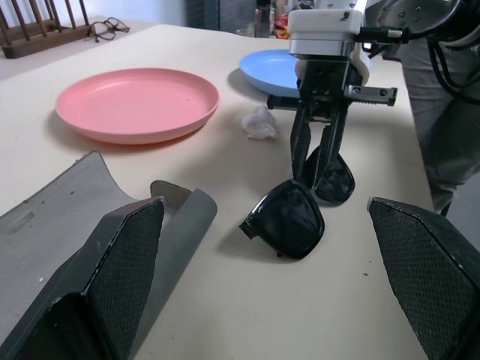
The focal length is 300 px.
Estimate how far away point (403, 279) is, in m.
0.082
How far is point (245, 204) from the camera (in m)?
0.247
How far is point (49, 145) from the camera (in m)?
0.301
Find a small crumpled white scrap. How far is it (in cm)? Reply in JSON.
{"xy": [260, 122], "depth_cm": 33.2}
